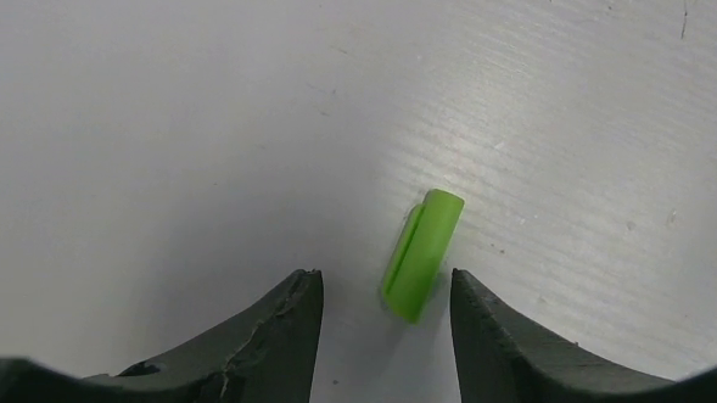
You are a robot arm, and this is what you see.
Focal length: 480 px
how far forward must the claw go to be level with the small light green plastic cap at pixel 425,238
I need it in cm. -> 0.8cm.
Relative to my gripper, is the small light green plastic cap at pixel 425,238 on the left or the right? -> Right.
